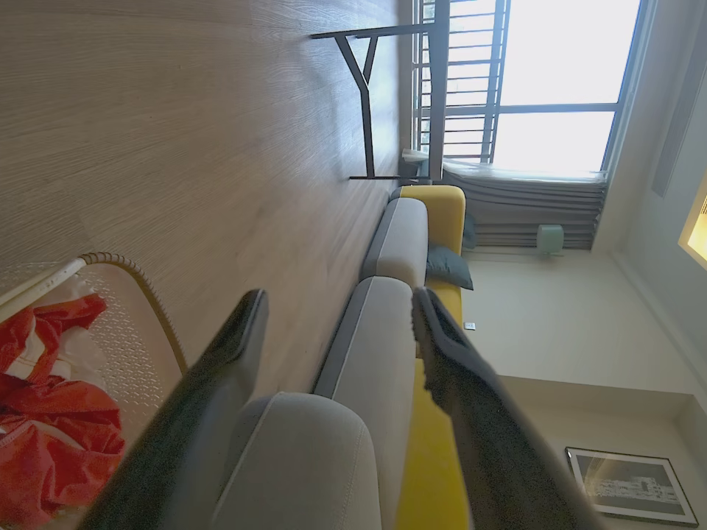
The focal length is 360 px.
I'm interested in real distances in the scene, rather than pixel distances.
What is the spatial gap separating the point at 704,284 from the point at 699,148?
3.203 ft

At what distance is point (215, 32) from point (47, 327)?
2.165ft

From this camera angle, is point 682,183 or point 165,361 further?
point 682,183

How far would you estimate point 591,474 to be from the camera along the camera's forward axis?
2.078 m

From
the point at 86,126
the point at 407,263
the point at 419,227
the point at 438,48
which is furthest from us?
the point at 419,227

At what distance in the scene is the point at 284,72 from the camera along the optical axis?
104.8 cm

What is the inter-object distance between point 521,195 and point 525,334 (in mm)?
1457

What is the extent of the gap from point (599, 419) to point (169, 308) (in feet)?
9.055

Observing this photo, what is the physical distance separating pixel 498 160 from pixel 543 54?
0.962 m

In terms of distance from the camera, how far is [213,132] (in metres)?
0.748

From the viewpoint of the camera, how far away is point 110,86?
507 millimetres

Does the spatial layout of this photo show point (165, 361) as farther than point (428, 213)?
No

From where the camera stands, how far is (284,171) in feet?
3.567

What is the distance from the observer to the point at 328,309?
1.575 metres

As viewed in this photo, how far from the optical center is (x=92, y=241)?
0.494 meters

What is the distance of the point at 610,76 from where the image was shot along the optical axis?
2.954 m

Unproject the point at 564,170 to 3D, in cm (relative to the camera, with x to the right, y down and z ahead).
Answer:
(201.9, -91.1, 342.4)

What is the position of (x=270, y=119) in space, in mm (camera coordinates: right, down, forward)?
(-232, -404, 984)

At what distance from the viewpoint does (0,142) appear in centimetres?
37.6

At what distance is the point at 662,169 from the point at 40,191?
3.859 meters

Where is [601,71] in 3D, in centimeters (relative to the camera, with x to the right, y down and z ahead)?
(209.7, -164.0, 295.5)

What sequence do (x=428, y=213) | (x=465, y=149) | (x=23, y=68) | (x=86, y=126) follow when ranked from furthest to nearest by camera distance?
(x=465, y=149) > (x=428, y=213) > (x=86, y=126) > (x=23, y=68)
